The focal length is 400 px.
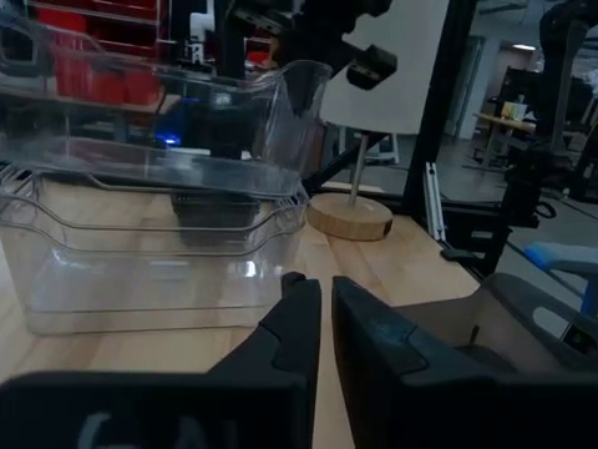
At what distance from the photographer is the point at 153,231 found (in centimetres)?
34.3

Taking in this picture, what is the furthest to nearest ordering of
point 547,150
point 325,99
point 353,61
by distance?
1. point 547,150
2. point 325,99
3. point 353,61

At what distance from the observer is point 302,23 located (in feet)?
1.284

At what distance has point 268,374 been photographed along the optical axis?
58mm

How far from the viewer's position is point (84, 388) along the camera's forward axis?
34 millimetres

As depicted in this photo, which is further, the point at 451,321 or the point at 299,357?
the point at 451,321

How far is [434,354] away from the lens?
0.214 ft

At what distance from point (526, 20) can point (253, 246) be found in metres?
5.205

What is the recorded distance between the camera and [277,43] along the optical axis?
41.4 cm

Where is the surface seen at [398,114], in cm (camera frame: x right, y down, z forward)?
(14.3, -16.0, 58.8)

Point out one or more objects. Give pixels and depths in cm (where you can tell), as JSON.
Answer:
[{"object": "tilted clear basket", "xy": [142, 112]}, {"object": "round wooden disc", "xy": [348, 215], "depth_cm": 65.6}]

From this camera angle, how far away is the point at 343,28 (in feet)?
1.321

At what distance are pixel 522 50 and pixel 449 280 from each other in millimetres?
4903

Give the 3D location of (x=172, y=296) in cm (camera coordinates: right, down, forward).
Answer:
(-11.6, 6.6, 36.7)

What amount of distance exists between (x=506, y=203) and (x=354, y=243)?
1.246ft

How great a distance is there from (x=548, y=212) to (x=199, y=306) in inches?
29.13

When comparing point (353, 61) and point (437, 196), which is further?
point (437, 196)

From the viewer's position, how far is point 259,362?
6.1 cm
